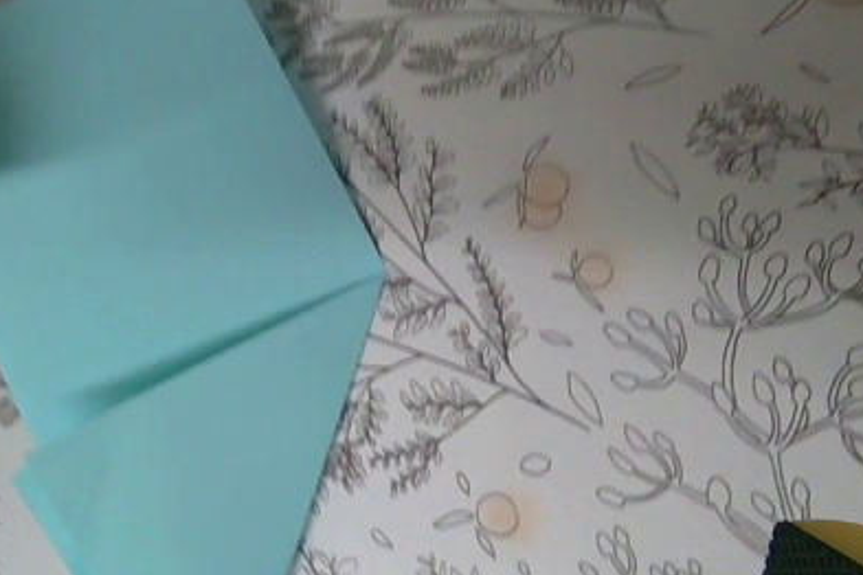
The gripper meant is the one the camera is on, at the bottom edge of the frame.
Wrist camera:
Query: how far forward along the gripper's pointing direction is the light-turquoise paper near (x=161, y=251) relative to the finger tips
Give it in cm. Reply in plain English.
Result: That'd be 11.6 centimetres.
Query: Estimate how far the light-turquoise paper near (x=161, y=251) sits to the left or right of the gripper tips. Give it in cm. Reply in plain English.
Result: Probably 4.2 centimetres left.
